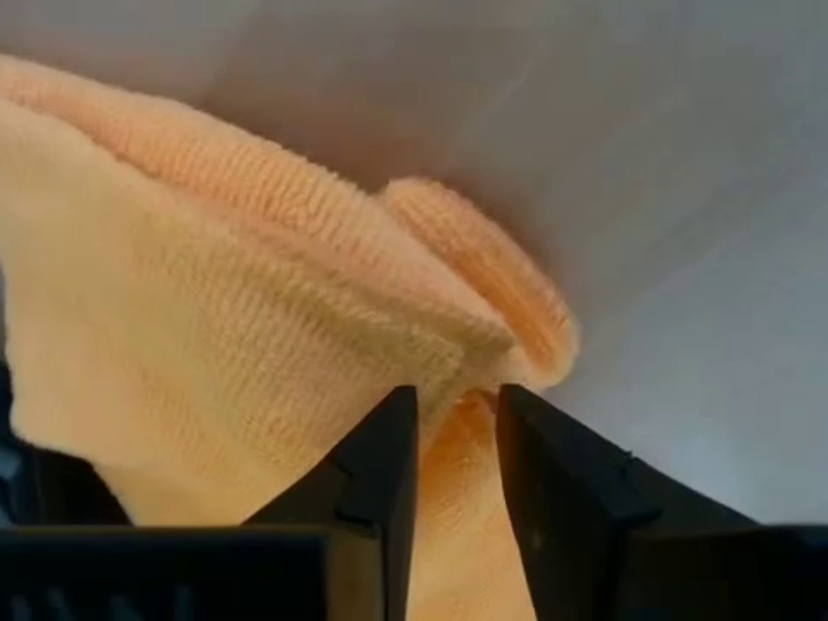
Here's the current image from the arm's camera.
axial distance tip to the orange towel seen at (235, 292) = 1.3 centimeters.
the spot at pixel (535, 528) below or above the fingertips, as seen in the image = Below.
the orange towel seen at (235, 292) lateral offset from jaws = 4.4 centimeters to the left.
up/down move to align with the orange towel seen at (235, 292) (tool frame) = 2.1 centimeters up.
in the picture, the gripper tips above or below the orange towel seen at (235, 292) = Below.
